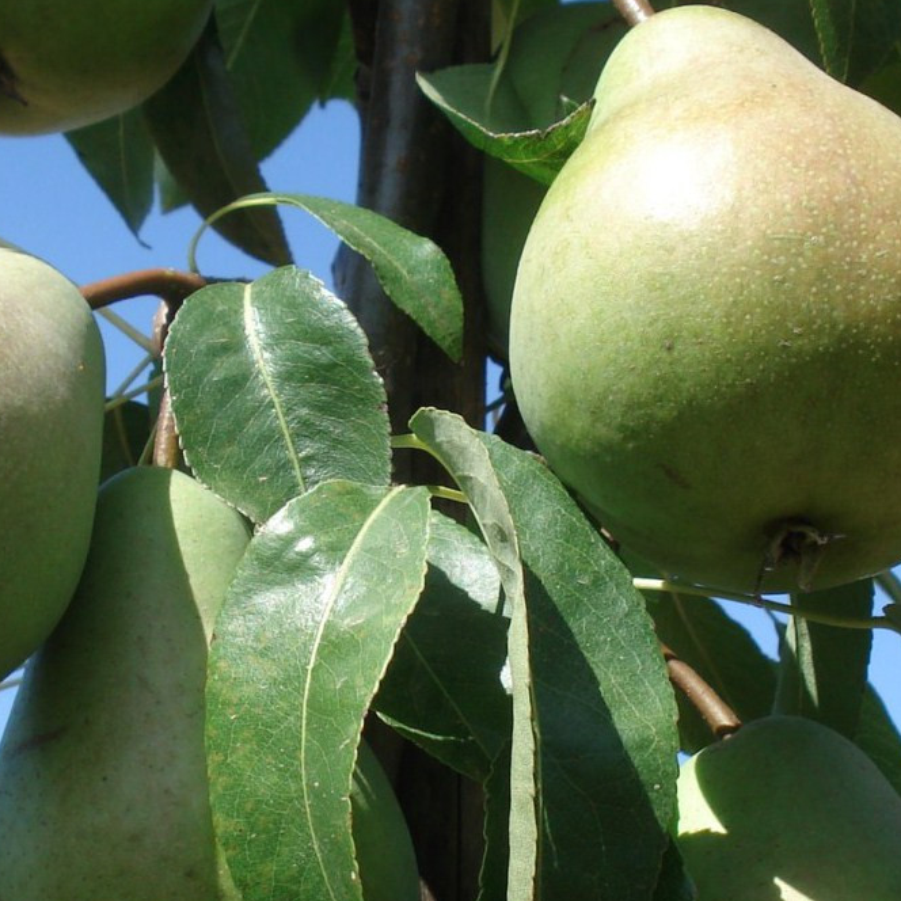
Prompt: Looking at this photo, what's the depth of the green leaf @ [567, 730] (cm)? Digits only.
Response: 39.9

Prompt: Please report the distance between the lens and the green pear @ [144, 839]. (in cm) Digits only.
Response: 40.4

Prompt: Is it more than 20 cm from the camera to the spot at pixel [192, 414]?
Response: yep

Prompt: Which of the spot at pixel [434, 383] and the spot at pixel [554, 413] is the camera farther from?
Response: spot at pixel [434, 383]

Prompt: the camera and the ripening pear with blush @ [765, 319] more than 20 cm apart?
Response: yep

Prompt: What's the distance from my viewpoint to the spot at pixel [608, 208] (cm)? Digits only.
Response: 41.0

